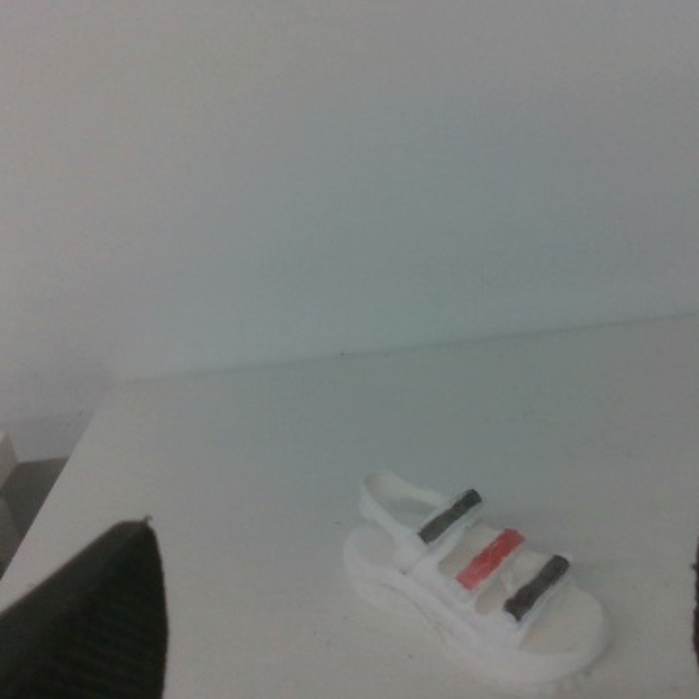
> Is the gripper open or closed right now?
The gripper is open.
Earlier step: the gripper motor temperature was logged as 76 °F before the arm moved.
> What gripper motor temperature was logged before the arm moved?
76 °F
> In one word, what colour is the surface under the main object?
White
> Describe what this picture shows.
A small white sandal with two dark straps and one red strap rests on a plain white surface, with dark gripper fingers at the edges of the view.
> Where's the shoe seen at (474, 575) relative to you, gripper frame, all three ways?
right by 0.026 m, down by 0.151 m and forward by 0.204 m
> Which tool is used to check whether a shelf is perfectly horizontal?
A spirit level
